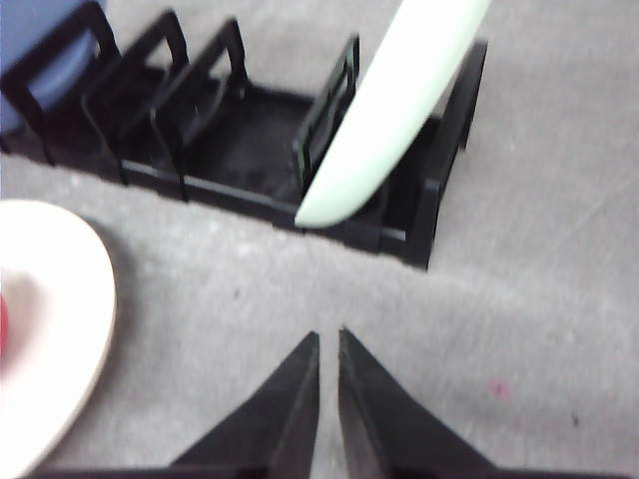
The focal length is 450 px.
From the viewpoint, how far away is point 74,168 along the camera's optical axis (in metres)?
0.349

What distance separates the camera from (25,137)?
0.340m

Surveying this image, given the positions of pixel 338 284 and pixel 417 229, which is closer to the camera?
pixel 417 229

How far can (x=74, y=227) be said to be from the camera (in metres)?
0.290

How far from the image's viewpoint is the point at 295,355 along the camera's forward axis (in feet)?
0.356

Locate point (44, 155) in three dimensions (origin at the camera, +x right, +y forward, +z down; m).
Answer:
(-0.217, 0.346, -0.064)

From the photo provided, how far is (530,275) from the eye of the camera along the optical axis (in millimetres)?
267

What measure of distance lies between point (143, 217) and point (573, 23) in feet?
1.288

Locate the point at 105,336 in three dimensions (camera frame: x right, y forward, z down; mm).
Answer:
(-121, 247, 54)

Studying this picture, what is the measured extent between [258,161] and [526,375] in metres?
0.223

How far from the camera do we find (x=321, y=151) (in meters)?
0.287

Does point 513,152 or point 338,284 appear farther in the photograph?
point 513,152

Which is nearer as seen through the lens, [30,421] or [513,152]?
[30,421]

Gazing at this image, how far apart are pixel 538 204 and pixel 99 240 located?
0.914 ft

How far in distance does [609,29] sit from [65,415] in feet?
1.595

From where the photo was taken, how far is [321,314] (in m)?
0.266

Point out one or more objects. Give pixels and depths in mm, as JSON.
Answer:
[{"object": "pomegranate", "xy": [3, 329], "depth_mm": 264}]

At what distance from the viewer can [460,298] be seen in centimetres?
26.3
